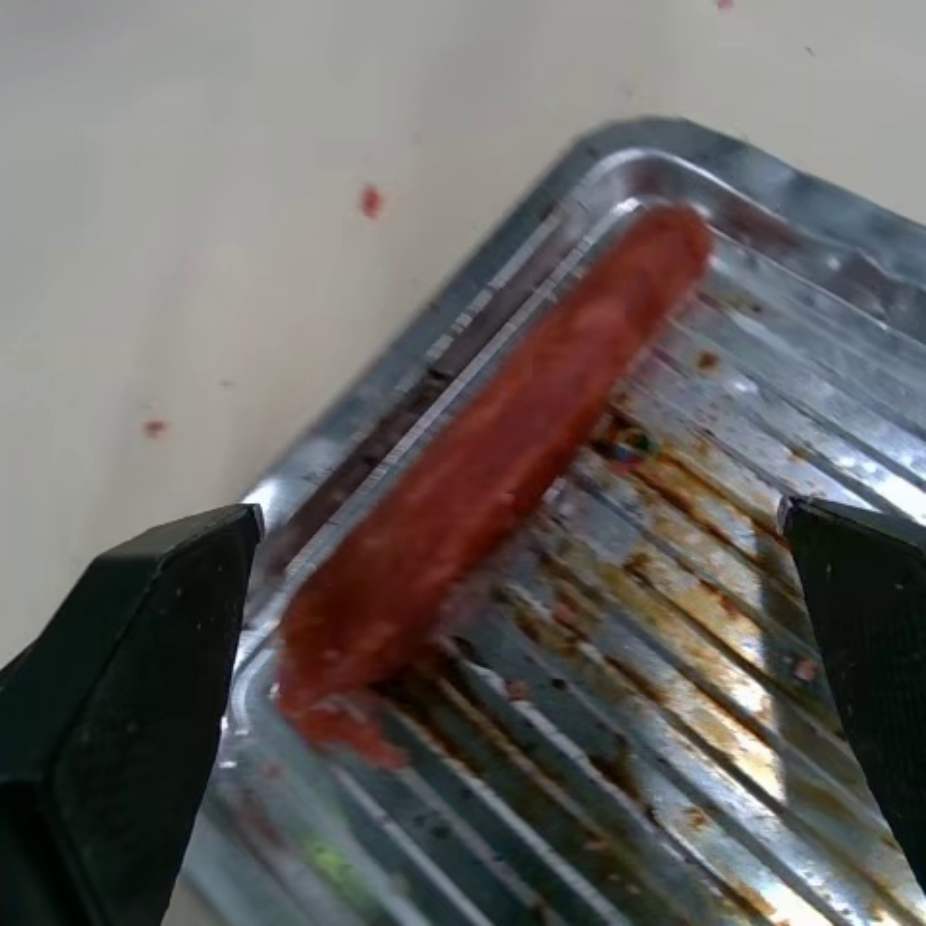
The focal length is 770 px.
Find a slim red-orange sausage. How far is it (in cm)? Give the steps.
Pixel: (492, 465)
Edge pixels: (310, 739), (632, 222)
Span in the image = √((632 - 310)² + (739 - 222)²) = 609 px
True span ≈ 10.3 cm
Distance from the camera = focal length × true span / span in the image = 770 × 10.3 / 609 = 13.0 cm
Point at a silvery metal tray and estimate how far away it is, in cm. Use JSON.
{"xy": [888, 386], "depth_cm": 12.3}
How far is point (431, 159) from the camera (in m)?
0.161
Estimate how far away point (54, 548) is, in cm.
14.7
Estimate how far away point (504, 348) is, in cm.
13.5
